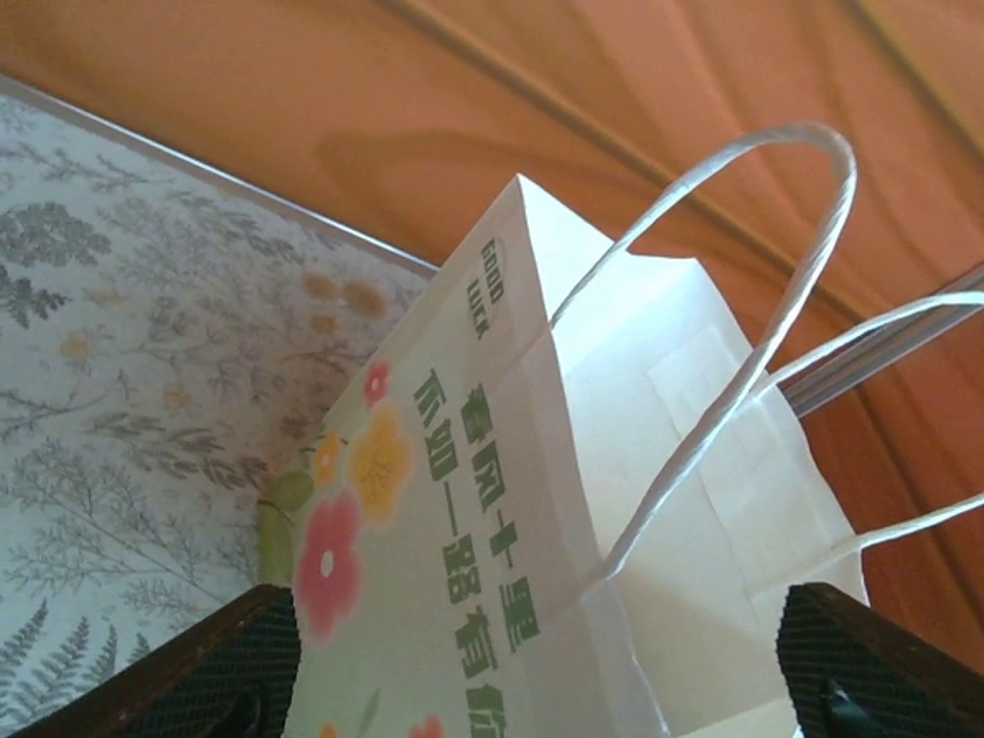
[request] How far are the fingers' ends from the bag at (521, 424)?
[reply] 104 mm.
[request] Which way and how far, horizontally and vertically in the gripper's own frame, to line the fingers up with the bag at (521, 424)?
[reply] 5 mm to the left, then 24 mm down.
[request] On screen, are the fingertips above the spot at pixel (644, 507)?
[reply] No.
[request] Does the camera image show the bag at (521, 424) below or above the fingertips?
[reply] Above.
